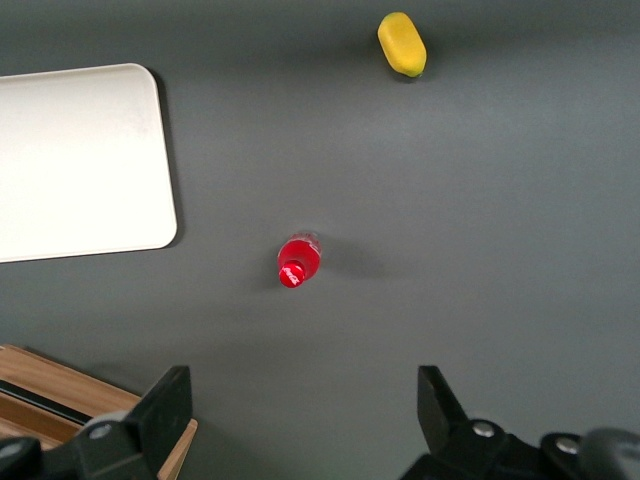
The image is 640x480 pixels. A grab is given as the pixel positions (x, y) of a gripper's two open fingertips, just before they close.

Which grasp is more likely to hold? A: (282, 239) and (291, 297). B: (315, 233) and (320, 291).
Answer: A

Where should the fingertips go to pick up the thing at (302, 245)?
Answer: [[287, 241], [302, 293]]

